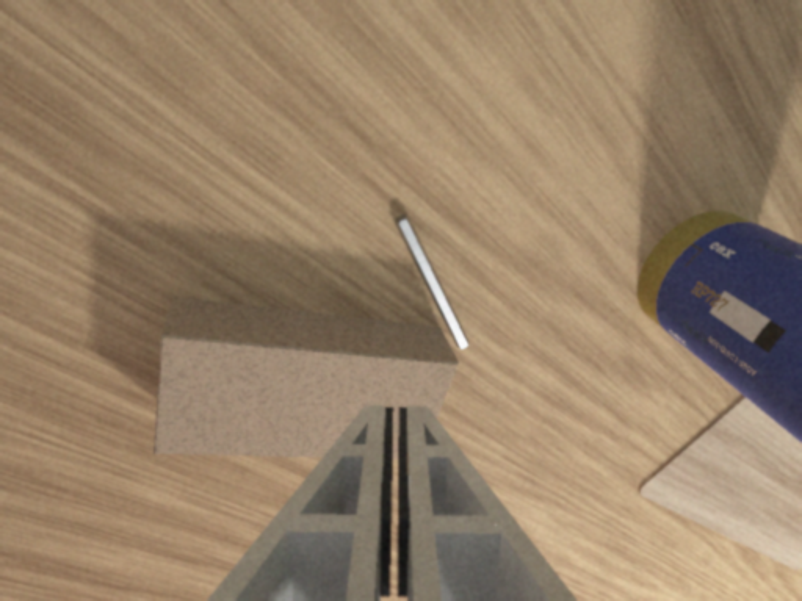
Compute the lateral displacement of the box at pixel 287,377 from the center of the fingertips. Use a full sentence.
Laterally, the box lies away from the gripper tips by 0.043 m to the left.

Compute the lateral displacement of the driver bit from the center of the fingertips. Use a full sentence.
Laterally, the driver bit lies away from the gripper tips by 0.014 m to the right.

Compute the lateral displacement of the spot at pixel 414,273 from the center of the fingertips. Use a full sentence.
Laterally, the spot at pixel 414,273 lies away from the gripper tips by 0.007 m to the right.

